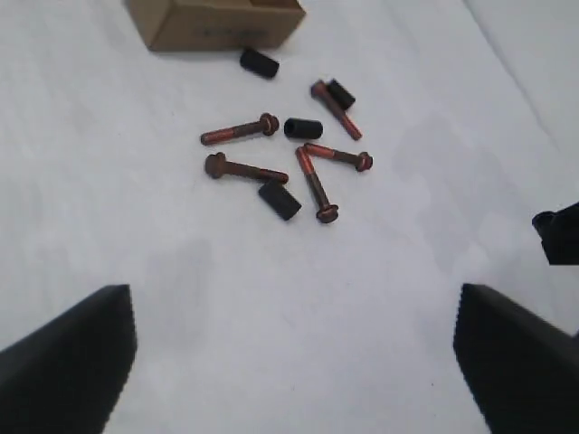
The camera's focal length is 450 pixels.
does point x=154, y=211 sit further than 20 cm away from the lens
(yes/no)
yes
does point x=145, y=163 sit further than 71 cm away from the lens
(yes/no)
no
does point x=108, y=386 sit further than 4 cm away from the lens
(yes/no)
yes
